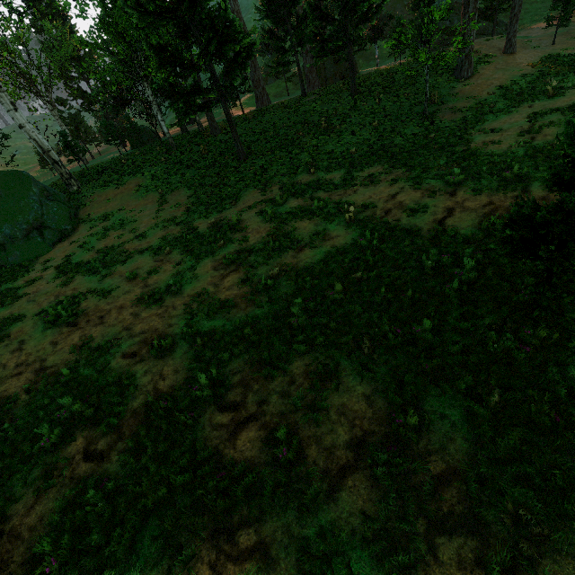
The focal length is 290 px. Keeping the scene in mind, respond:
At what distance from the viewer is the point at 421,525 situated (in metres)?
3.84

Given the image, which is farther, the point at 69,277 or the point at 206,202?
the point at 206,202

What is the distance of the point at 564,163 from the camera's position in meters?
4.03

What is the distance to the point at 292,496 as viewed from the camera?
452cm

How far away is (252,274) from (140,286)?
17.1ft

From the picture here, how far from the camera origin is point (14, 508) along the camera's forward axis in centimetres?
564

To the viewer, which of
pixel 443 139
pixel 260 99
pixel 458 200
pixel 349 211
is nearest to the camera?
pixel 458 200

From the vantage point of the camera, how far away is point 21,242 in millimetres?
19031

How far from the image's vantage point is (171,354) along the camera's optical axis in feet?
26.4

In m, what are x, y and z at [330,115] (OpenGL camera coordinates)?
(3.32, 13.40, -22.39)

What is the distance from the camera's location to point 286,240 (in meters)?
11.3

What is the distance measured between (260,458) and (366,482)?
6.04ft

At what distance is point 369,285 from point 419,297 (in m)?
1.38

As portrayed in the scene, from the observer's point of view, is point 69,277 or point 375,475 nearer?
point 375,475

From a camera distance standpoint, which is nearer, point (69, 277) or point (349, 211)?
point (349, 211)

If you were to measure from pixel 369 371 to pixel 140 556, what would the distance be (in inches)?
192

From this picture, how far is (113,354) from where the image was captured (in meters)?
8.84

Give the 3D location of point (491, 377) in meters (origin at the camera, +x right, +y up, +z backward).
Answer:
(3.57, -1.58, -5.02)

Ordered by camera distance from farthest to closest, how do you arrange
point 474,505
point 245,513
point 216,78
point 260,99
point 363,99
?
1. point 260,99
2. point 363,99
3. point 216,78
4. point 245,513
5. point 474,505

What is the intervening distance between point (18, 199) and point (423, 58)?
87.9 feet

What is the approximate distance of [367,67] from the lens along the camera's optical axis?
39.8 meters

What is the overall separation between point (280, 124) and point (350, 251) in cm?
1950

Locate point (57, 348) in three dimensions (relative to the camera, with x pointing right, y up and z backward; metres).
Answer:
(-7.95, -2.10, -9.95)
